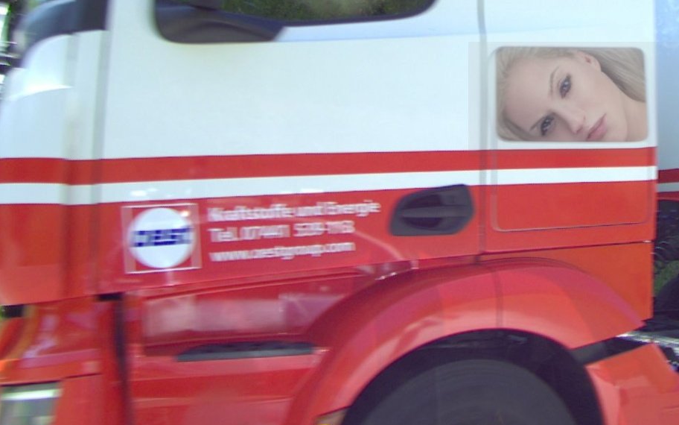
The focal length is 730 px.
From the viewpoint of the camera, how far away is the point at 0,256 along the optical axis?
6.58 m

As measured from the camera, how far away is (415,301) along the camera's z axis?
103 inches

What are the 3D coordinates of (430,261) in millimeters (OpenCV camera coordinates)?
(306, 154, 2402)

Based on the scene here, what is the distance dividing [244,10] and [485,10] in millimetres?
970

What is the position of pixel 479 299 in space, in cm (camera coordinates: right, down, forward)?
(52, 31, 267)

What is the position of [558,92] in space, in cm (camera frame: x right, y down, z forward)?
(78, -41, 254)

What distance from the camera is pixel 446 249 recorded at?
7.90 ft

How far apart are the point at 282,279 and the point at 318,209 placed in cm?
24

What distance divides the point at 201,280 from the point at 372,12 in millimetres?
1168

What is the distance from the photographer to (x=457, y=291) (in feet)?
8.71

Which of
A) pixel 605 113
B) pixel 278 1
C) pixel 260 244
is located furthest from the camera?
pixel 605 113

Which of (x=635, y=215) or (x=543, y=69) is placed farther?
(x=635, y=215)

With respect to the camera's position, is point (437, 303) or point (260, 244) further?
point (437, 303)

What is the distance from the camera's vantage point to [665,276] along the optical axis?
261cm

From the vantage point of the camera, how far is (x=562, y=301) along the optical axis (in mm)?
2439

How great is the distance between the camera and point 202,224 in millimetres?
2821

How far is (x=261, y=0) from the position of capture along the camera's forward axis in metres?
2.45

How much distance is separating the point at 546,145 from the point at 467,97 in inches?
13.7

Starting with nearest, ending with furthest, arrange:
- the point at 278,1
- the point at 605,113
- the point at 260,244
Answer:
the point at 260,244 < the point at 278,1 < the point at 605,113

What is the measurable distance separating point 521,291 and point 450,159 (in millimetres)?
540

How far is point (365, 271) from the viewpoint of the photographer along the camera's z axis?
234 cm

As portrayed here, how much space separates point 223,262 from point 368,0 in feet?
3.24

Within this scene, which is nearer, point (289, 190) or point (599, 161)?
point (289, 190)
